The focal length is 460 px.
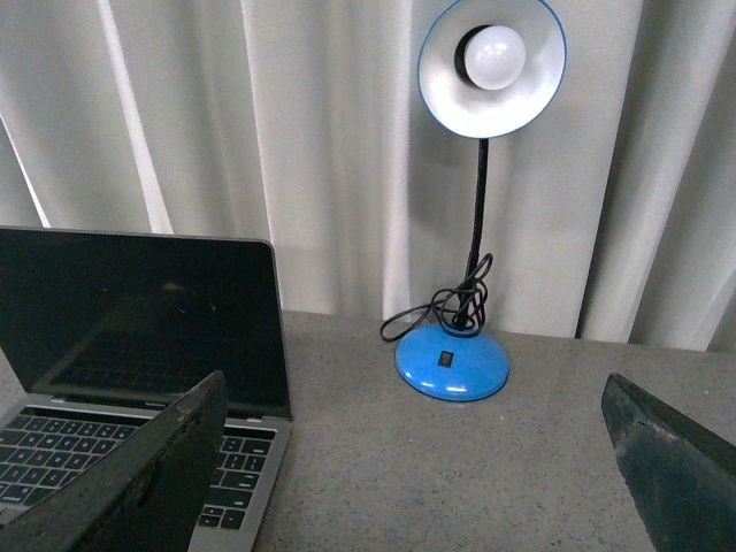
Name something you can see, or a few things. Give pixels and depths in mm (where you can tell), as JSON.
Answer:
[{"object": "laptop", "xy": [139, 332]}, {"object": "blue desk lamp", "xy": [452, 369], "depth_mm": 521}]

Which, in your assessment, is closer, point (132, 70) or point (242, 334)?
point (242, 334)

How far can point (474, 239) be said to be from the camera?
52.3 cm

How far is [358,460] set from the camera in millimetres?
441

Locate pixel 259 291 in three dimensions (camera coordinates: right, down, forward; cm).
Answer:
(-9.3, 0.8, 39.2)

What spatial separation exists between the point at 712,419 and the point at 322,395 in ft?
1.399

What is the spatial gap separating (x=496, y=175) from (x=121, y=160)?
48.8 centimetres

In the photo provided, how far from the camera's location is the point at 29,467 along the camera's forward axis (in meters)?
0.420

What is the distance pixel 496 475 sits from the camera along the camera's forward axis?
0.427 meters

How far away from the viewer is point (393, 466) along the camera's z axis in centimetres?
43.6

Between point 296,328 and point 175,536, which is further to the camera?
point 296,328

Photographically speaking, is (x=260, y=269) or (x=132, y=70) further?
(x=132, y=70)

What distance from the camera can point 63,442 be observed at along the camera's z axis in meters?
0.446

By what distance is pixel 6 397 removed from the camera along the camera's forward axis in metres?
0.512

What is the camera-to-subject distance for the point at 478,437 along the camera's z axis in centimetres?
46.8

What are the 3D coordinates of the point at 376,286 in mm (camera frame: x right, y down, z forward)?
(12, 8, 659)

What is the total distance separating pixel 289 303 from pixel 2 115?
428 mm

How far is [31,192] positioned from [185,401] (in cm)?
70.4
